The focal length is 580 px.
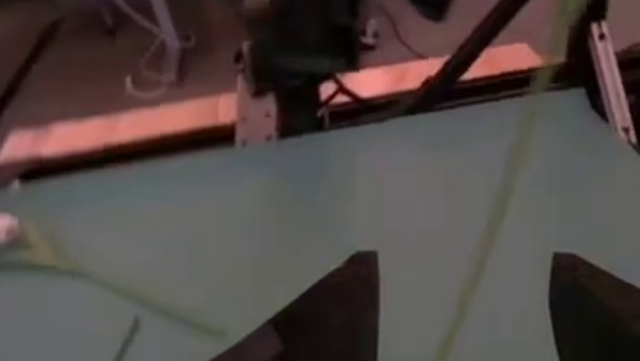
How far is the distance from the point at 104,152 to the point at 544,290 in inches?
22.43

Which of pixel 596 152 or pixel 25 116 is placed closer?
pixel 596 152

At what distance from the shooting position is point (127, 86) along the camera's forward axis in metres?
3.051

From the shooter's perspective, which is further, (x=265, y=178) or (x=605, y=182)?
(x=265, y=178)

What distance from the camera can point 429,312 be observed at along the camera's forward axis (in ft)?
1.614

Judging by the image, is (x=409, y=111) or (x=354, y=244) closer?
(x=354, y=244)

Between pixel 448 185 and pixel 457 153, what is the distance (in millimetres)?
60

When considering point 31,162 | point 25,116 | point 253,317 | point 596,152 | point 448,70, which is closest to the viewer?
point 253,317

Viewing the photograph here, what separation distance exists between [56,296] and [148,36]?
10.260 ft

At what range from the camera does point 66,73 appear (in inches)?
128.79

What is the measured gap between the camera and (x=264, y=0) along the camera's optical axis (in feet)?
0.778

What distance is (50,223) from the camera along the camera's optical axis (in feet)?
2.249

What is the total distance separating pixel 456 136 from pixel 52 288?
1.500 feet

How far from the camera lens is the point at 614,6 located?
289.3 centimetres

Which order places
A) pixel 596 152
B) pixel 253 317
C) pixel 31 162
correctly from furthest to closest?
pixel 31 162, pixel 596 152, pixel 253 317

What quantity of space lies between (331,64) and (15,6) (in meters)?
4.588

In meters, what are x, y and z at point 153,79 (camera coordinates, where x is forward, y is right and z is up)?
(3.057, -0.812, 0.507)

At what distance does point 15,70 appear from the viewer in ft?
11.172

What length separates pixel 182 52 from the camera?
319.3 cm

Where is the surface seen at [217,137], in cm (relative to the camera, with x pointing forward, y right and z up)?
(77.9, -12.8, 5.5)

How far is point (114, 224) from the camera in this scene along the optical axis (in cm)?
66.7

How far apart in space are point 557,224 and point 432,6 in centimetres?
33.5

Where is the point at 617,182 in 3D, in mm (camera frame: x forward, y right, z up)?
(574, 318, -2)
